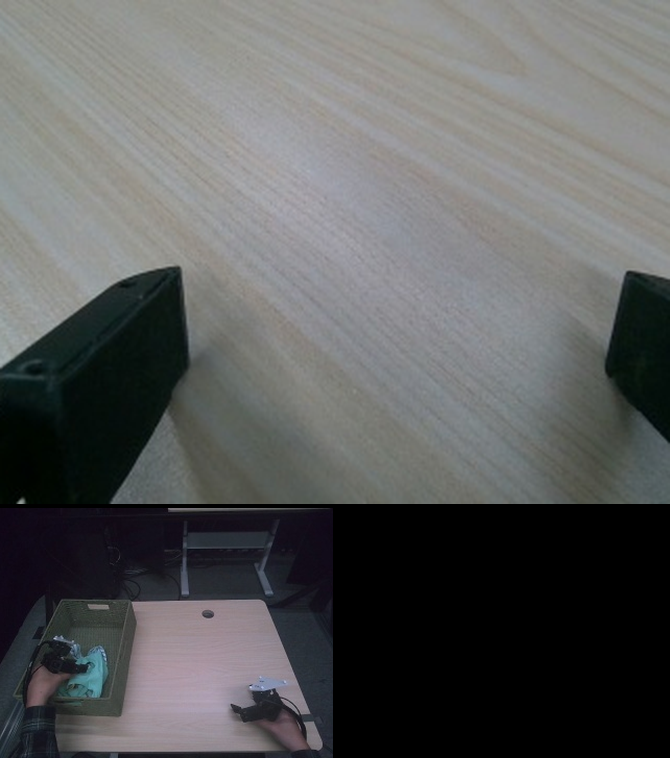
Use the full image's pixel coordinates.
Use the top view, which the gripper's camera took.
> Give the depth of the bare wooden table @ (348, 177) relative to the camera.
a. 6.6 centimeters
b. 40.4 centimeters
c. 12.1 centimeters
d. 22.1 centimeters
c. 12.1 centimeters
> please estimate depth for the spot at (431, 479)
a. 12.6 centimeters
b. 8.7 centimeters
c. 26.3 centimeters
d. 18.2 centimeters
b. 8.7 centimeters
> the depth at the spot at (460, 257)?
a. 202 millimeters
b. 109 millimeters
b. 109 millimeters
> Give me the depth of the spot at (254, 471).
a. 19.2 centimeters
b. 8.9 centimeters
b. 8.9 centimeters
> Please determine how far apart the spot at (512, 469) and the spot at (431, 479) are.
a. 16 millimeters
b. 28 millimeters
a. 16 millimeters
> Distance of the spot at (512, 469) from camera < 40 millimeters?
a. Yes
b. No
b. No
